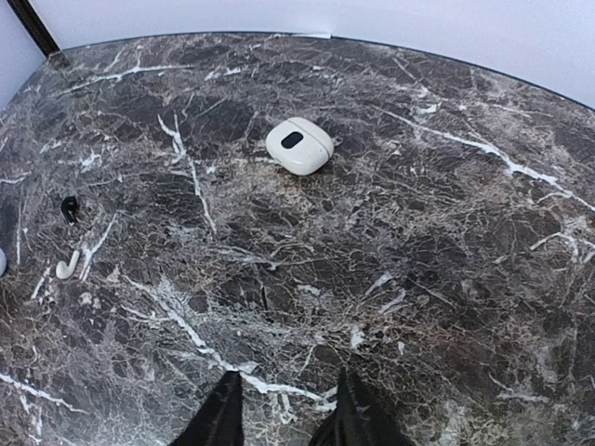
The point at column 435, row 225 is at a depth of 22.5 cm.
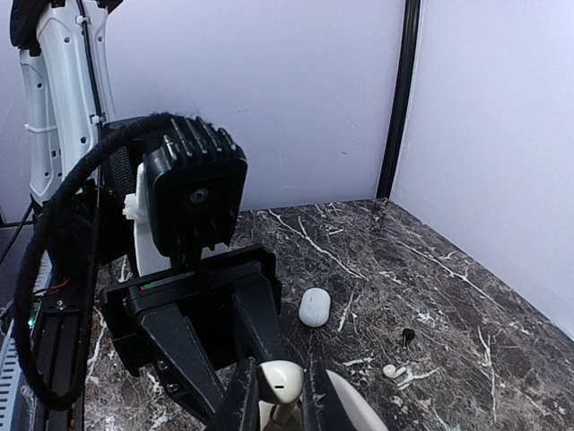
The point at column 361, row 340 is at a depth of 36.9 cm.
